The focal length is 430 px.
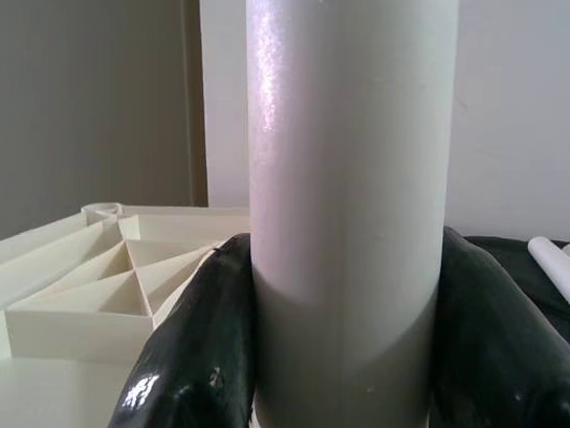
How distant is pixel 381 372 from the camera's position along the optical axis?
68 mm

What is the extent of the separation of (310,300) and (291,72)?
0.036 metres

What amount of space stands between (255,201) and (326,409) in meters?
0.037

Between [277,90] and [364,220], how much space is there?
2.5cm

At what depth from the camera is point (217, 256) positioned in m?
0.078

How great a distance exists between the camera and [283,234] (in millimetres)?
68

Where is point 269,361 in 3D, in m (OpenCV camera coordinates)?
(-0.003, 0.026, 0.075)

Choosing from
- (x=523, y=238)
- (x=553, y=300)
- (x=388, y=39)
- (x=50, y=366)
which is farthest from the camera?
(x=523, y=238)

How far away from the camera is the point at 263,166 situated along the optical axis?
0.070 meters

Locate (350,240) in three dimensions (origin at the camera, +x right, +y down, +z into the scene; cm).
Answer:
(1.0, 0.4, 6.4)

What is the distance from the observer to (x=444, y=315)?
70 millimetres

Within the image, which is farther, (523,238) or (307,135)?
(523,238)

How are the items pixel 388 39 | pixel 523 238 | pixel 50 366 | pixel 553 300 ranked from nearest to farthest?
pixel 388 39, pixel 50 366, pixel 553 300, pixel 523 238

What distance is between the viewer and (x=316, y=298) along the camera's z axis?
6.7 cm

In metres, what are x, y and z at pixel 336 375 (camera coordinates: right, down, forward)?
(0.008, 0.026, 0.069)

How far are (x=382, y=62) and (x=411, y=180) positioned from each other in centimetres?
1.8

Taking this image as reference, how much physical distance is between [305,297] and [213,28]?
0.665 meters

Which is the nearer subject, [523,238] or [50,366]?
[50,366]

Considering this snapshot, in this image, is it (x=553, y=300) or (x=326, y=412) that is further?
(x=553, y=300)

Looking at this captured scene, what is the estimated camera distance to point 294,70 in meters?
0.064

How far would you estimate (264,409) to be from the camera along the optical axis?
7.9 centimetres

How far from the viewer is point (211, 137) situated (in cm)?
68.6
